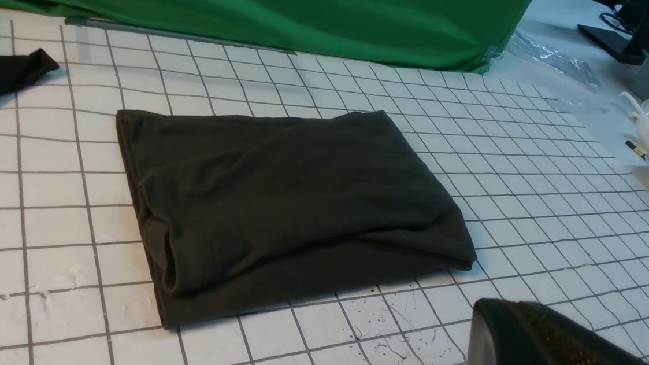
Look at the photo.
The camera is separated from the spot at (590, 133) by 0.95 metres.
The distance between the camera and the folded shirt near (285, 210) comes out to 0.45 metres.
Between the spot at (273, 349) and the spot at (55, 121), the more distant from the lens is the spot at (55, 121).
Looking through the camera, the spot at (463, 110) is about 0.83 metres away.
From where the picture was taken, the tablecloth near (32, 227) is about 0.39 metres away.
